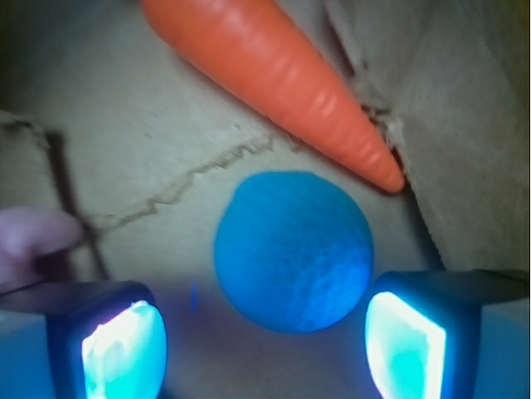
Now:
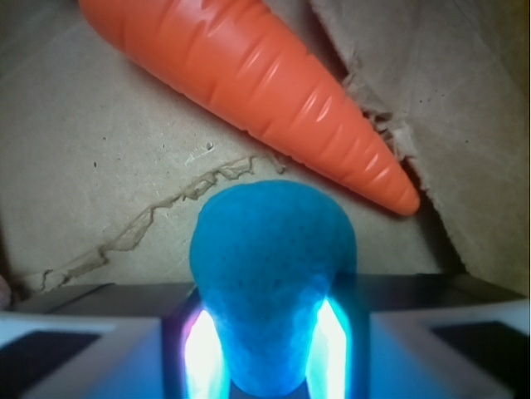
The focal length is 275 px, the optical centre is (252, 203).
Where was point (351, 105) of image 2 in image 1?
[352, 102]
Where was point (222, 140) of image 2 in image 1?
[249, 122]
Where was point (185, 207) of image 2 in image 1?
[216, 173]
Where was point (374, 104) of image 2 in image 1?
[376, 99]
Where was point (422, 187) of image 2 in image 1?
[404, 171]
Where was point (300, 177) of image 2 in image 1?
[310, 155]
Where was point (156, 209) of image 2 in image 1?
[192, 173]
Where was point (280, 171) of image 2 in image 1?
[294, 150]
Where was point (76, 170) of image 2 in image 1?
[134, 140]
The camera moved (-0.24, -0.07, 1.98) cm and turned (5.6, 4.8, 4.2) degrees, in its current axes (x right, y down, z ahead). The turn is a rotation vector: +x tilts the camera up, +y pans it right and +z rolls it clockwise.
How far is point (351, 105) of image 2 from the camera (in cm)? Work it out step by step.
In image 1: (352, 102)
Lens distortion: small
Without the rotation = (352, 102) rotated by (-5.6, -4.8, -4.2) degrees = (318, 128)
Disparity in x = 318 - 351 = -33 px
Pixels from centre = 318 - 252 = 66 px
Depth = (focal length * move right - pixels from centre * move ahead) / disparity = (275 * (-0.24) - 66 * 1.98) / (-33) = (-66 - 130.68) / (-33) = -196.68 / (-33) = 6.0 cm
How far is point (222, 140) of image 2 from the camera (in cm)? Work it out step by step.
In image 1: (249, 122)
Lens distortion: small
Without the rotation = (249, 122) rotated by (-5.6, -4.8, -4.2) degrees = (221, 151)
Disparity in y = 151 - 140 = 11 px
Pixels from centre = 151 - 203 = -52 px
Depth = (focal length * move down - pixels from centre * move ahead) / disparity = (275 * (-0.07) - (-52) * 1.98) / 11 = (-19.25 - (-102.96)) / 11 = 83.71 / 11 = 7.6 cm
